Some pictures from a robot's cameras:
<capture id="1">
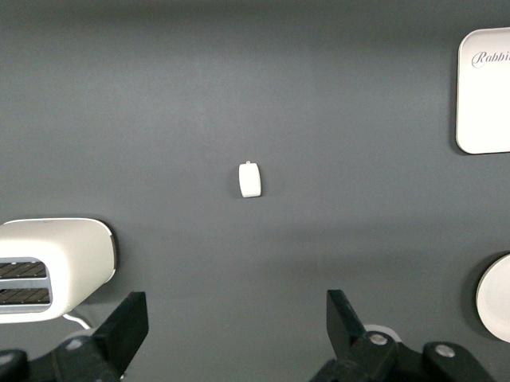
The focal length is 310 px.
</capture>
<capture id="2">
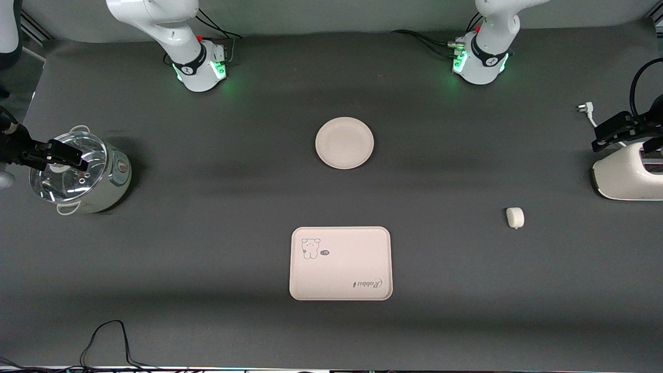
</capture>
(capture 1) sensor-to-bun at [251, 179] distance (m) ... 0.565
